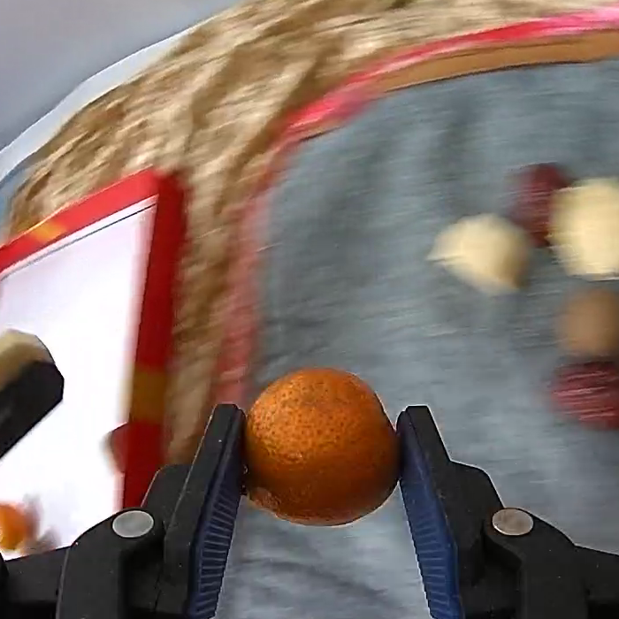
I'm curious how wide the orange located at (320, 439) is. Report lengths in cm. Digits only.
3.2
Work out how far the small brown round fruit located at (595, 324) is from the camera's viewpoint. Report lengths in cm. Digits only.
14.4
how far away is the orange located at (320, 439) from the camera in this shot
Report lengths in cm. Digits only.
10.2
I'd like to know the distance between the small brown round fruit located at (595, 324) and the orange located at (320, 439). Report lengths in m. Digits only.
0.092
